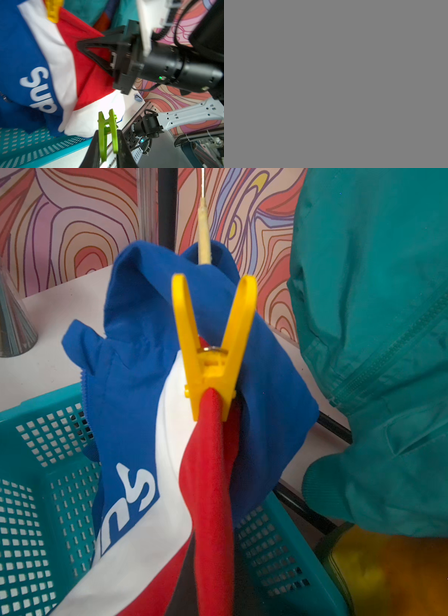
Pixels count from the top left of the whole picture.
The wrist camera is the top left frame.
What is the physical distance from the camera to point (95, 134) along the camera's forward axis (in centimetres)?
7.5

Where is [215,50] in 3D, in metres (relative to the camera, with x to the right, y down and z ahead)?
(0.112, -0.034, 0.108)

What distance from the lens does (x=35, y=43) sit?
139mm

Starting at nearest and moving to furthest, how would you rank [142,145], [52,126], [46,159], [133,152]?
[46,159], [52,126], [133,152], [142,145]

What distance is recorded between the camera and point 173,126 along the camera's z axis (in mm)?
371

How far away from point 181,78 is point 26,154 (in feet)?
1.112

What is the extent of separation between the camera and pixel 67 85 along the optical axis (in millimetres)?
177

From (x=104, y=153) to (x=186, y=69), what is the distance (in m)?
0.137

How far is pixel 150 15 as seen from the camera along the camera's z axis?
9.6cm

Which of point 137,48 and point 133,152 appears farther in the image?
point 133,152

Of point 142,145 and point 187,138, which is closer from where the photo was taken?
point 142,145

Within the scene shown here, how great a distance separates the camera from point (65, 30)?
0.446 ft

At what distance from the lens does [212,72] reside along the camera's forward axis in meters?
0.129

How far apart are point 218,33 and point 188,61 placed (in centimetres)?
3.6

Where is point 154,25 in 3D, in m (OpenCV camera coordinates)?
(0.047, -0.061, 0.106)

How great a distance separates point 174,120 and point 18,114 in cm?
48.9

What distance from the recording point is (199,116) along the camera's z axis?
0.342 metres
